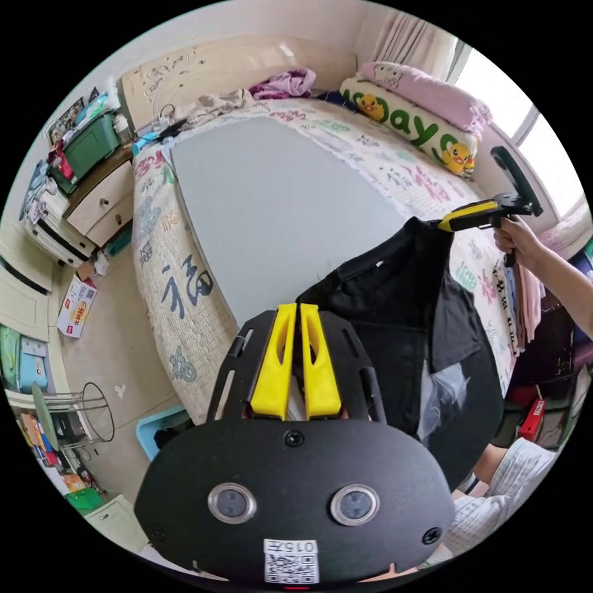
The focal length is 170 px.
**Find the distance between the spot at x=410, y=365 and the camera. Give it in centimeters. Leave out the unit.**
26.4

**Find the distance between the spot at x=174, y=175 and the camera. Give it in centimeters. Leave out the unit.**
36.7

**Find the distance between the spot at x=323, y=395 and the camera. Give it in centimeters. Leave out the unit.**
6.5

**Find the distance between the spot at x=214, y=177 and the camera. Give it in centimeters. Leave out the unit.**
35.5

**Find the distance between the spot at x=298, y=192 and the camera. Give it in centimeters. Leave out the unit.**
35.8

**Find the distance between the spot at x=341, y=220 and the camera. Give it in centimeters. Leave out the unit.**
34.4

